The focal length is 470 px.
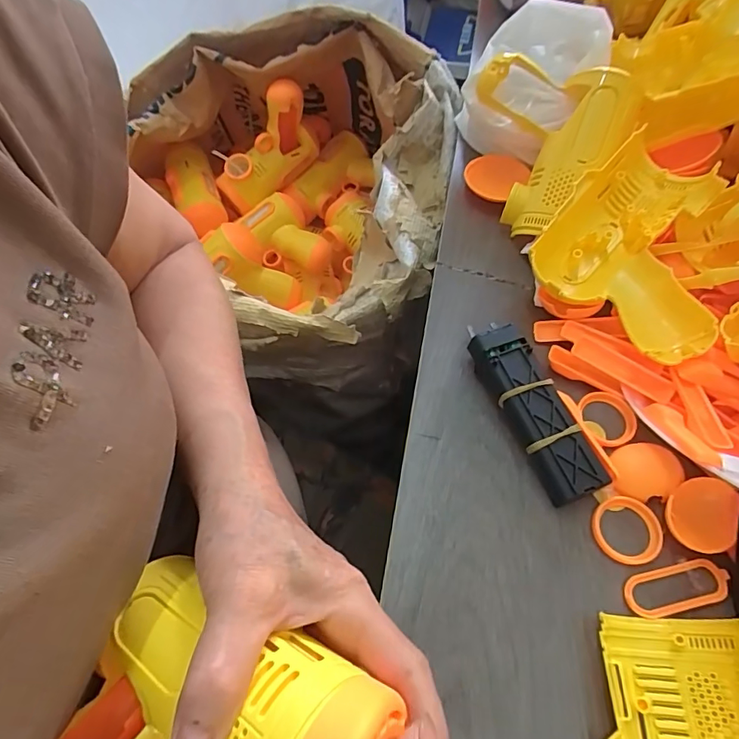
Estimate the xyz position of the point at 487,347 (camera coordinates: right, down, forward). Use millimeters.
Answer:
(73, -14, 291)

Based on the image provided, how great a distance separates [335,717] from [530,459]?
0.580 feet

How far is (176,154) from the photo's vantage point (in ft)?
1.989

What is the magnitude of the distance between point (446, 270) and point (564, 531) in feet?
0.644

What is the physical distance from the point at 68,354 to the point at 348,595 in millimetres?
138

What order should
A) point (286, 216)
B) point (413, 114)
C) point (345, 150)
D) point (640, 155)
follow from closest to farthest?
point (640, 155), point (413, 114), point (286, 216), point (345, 150)

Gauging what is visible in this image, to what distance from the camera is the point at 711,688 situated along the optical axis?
0.700 feet

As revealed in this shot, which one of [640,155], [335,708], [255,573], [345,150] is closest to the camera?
[335,708]

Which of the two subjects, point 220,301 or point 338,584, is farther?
point 220,301

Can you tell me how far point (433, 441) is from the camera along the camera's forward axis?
28.6 cm

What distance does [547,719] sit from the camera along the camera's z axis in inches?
8.59

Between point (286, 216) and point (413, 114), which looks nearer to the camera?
point (413, 114)

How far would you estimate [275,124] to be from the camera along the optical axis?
21.85 inches

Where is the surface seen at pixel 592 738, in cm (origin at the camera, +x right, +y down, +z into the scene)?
(10.1, 16.8, 21.4)

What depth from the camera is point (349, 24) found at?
0.483 metres

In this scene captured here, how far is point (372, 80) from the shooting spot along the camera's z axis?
1.621 ft

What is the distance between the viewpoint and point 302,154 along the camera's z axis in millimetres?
596

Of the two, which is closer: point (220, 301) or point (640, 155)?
point (220, 301)

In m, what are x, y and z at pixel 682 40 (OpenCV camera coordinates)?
(0.230, -0.242, 0.347)

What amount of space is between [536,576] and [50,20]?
12.92 inches

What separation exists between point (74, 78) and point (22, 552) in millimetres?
180

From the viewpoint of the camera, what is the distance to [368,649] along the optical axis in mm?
180

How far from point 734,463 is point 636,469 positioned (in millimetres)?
47
